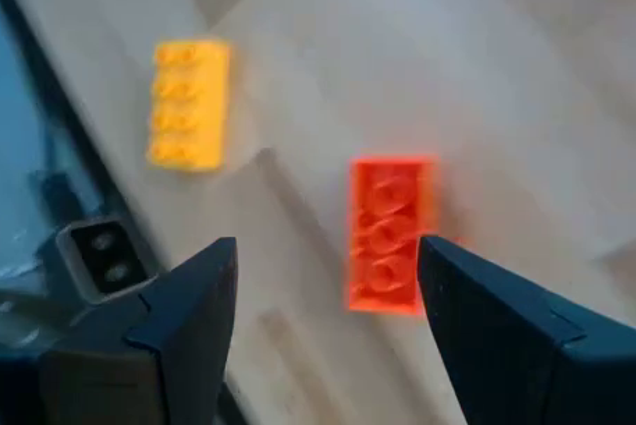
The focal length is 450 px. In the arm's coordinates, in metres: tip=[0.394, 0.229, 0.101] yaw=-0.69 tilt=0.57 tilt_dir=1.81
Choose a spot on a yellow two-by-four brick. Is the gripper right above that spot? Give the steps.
Yellow two-by-four brick: at (188, 119)
Spot straight below the gripper: (411, 216)
Error right in the image ≈ -0.106 m
Error up in the image ≈ 0.042 m
Image right, in the arm's axes = (cos(yaw), sin(yaw)) = (cos(-0.69), sin(-0.69)) = (0.771, -0.637)
Image up, in the arm's axes = (-sin(yaw), cos(yaw)) = (0.637, 0.771)
Move = error right × image right + error up × image up = -0.106 × (0.771, -0.637) + 0.042 × (0.637, 0.771) = (-0.055, 0.100) m
Goal = tip + move = (0.394, 0.229) + (-0.055, 0.100) = (0.339, 0.329) m
Length of the move = √((-0.055)² + 0.100²) = 0.114 m
Lined up (within 0.02 m)? 0.114 ≥ 0.02, so no
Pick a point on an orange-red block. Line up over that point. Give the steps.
Orange-red block: at (391, 181)
Spot straight below the gripper: (411, 216)
Error right in the image ≈ -0.007 m
Error up in the image ≈ 0.013 m
Image right, in the arm's axes = (cos(yaw), sin(yaw)) = (cos(-0.69), sin(-0.69)) = (0.771, -0.637)
Image up, in the arm's axes = (-sin(yaw), cos(yaw)) = (0.637, 0.771)
Move = error right × image right + error up × image up = -0.007 × (0.771, -0.637) + 0.013 × (0.637, 0.771) = (0.003, 0.014) m
Goal = tip + move = (0.394, 0.229) + (0.003, 0.014) = (0.397, 0.243) m
Length of the move = √(0.003² + 0.014²) = 0.014 m
Lined up before the move (within 0.02 m)? 0.014 < 0.02, so yes
